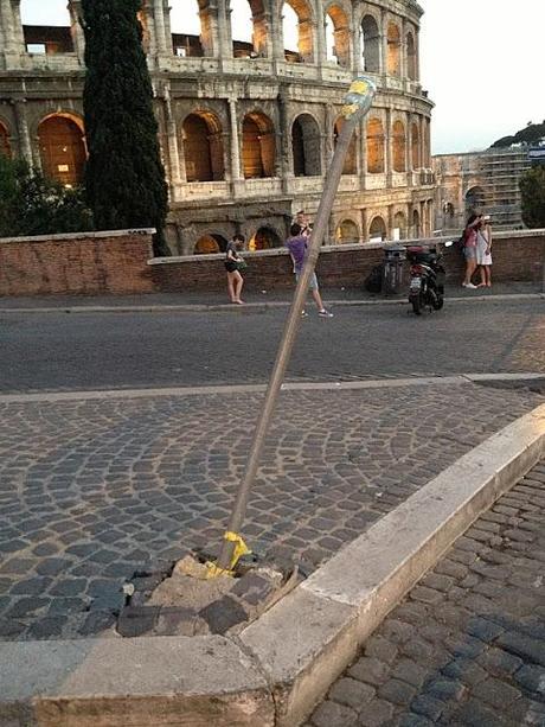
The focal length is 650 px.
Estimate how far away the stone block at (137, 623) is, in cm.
261.1
